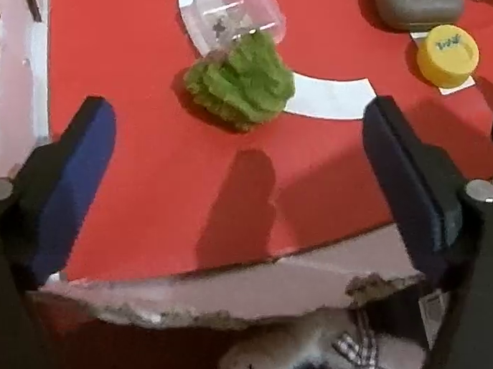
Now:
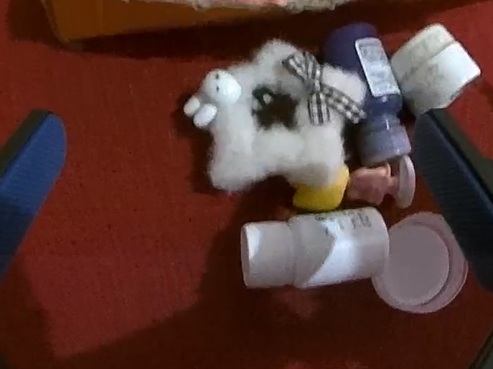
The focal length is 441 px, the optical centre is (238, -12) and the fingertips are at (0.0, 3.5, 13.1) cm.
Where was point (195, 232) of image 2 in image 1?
out of view
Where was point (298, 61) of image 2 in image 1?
[351, 342]
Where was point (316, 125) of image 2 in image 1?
out of view
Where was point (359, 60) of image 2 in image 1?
[422, 322]
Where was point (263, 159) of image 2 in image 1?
out of view
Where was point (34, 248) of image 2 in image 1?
out of view
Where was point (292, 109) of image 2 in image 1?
out of view
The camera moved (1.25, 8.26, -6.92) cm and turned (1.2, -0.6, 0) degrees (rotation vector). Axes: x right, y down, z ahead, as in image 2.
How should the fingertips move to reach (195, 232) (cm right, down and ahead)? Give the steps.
Same point in image 1: out of view, so can't triangulate
Depth by eye ≈ 14.2 cm
Right of the camera ≈ -1.6 cm
Down from the camera ≈ 8.9 cm
Offset = (right, down, depth) - fingertips = (-1.6, 8.9, 14.2) - (0.0, 3.5, 13.1) = (-1.6, 5.4, 1.1) cm
Between the fingers? no
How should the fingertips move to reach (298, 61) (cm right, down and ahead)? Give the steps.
Same point in image 1: (351, 342)
Lens distortion: too large to triangulate
Depth by eye ≈ 16.7 cm
Right of the camera = (x - centre x) · depth / focal length = (298 - 238) · 16.7 / 441 = 2.3 cm
Down from the camera = (y - centre y) · depth / focal length = (61 - (-12)) · 16.7 / 441 = 2.8 cm
Offset = (right, down, depth) - fingertips = (2.3, 2.8, 16.7) - (0.0, 3.5, 13.1) = (2.3, -0.7, 3.6) cm
Between the fingers? no
